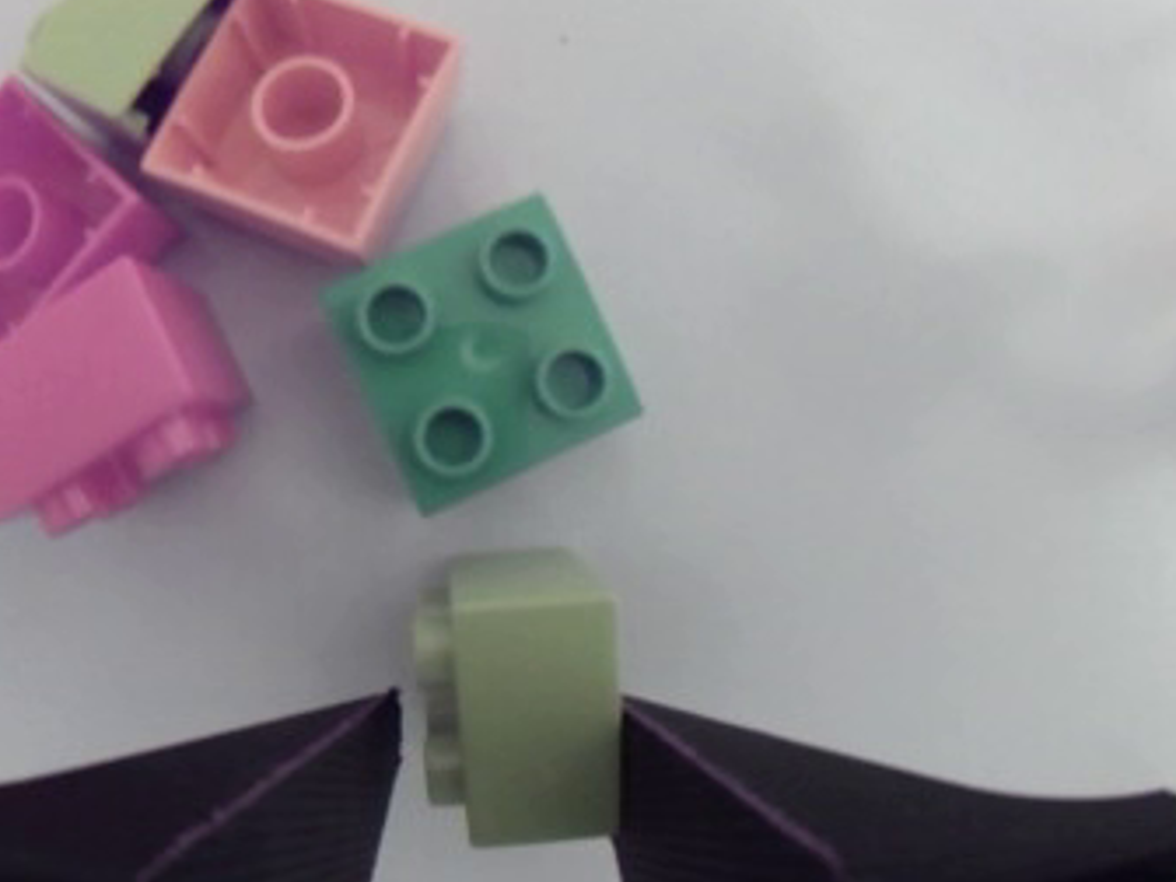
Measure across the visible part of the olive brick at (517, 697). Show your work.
True size ≈ 2.2 cm
Opposite edges: (422, 702), (618, 692)
Size in the image = √((618 - 422)² + (702 - 692)²) = 196 px
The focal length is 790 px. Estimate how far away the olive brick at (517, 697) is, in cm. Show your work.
Depth = focal length × true size / size in the image = 790 × 2.2 / 196 = 8.9 cm
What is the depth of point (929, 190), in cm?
11.8
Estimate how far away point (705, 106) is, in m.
0.113
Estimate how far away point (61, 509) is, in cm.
8.8
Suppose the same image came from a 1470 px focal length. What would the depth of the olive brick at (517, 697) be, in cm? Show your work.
Depth = focal length × true size / size in the image = 1470 × 2.2 / 196 = 16.5 cm
